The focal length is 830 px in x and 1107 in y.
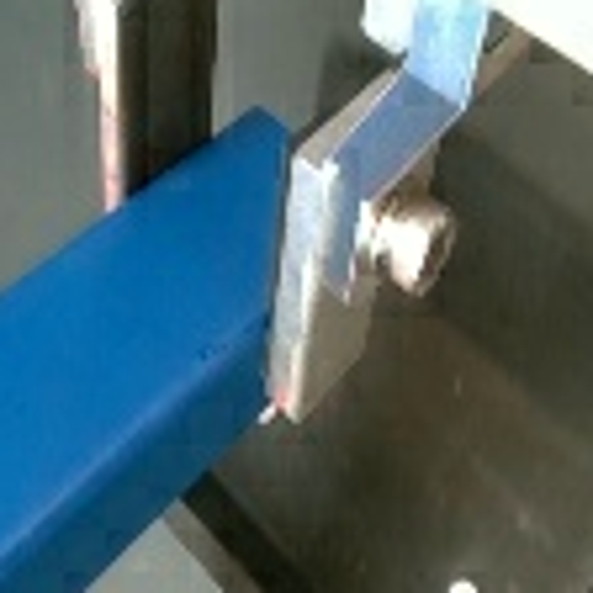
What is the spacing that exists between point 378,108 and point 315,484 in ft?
0.470

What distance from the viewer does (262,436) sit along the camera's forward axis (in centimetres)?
26.3

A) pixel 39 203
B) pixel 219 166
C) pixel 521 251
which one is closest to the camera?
pixel 219 166

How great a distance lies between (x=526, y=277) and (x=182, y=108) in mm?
108

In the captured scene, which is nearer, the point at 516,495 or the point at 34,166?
the point at 516,495

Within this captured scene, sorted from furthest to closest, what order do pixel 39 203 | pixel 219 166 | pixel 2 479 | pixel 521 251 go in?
pixel 39 203 > pixel 521 251 > pixel 219 166 > pixel 2 479

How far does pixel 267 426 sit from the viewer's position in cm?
26.3

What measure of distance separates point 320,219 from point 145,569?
0.180 meters

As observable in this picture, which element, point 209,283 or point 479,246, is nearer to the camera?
point 209,283

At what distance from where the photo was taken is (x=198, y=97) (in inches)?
6.44

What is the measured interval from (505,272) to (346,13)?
0.095m

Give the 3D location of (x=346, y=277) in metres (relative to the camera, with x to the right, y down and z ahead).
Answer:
(0.007, -0.002, 0.125)

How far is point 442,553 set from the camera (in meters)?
0.239

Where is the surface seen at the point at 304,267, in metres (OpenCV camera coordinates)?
(0.001, -0.003, 0.124)

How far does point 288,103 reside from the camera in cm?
29.0

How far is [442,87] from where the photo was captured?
4.94 inches

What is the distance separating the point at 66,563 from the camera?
121 millimetres

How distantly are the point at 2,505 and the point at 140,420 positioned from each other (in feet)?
0.078

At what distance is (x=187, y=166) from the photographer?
0.163 m

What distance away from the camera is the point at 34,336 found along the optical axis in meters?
0.133

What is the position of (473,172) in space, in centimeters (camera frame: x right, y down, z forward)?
(4.5, -2.3, 22.8)

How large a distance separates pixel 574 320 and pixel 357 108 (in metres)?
0.118

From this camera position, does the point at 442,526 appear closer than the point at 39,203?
Yes
